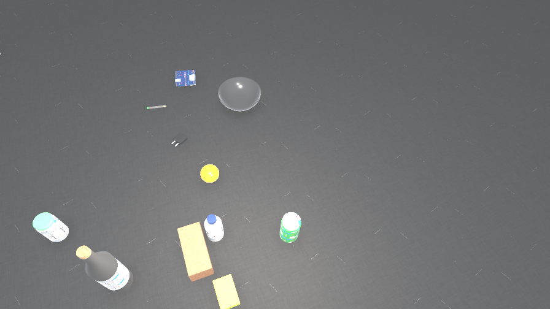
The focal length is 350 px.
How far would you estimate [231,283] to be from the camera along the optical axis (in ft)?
3.66

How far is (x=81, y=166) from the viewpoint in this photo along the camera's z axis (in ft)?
4.45

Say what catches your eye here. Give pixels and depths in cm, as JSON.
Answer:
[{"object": "sponge", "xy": [226, 292], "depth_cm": 109.9}, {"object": "box", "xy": [185, 78], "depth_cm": 160.3}, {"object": "plug", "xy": [180, 139], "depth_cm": 142.8}, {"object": "bowl", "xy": [239, 93], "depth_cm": 159.6}]

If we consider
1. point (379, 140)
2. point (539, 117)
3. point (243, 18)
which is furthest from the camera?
point (243, 18)

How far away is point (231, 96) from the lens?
158.3 cm

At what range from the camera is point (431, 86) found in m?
1.68

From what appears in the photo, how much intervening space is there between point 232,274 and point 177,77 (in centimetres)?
92.6

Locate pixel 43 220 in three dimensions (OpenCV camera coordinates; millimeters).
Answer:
(-736, 210, 1110)

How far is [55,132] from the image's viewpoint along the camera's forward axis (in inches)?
56.65

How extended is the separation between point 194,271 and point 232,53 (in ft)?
3.60

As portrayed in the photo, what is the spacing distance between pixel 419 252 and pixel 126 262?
100.7 cm

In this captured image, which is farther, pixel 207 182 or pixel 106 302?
pixel 207 182

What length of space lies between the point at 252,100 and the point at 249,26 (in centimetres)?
53.2

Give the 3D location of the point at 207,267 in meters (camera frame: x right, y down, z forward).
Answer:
(-0.212, 0.355, 1.101)

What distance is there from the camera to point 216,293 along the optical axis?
1.10 meters

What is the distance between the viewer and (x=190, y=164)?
1.39m

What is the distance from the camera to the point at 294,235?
3.839ft
